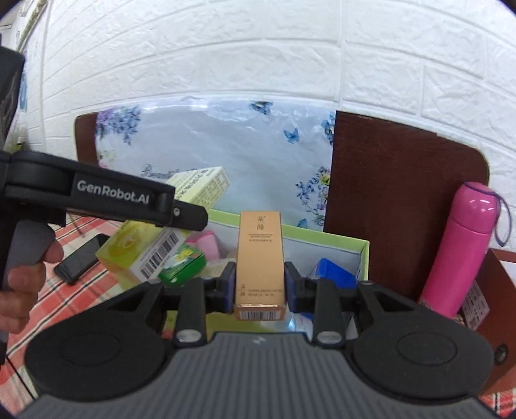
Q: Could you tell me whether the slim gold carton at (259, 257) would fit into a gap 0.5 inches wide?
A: no
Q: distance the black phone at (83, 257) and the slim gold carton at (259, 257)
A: 15.4 inches
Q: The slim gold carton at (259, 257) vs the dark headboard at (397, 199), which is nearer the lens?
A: the slim gold carton
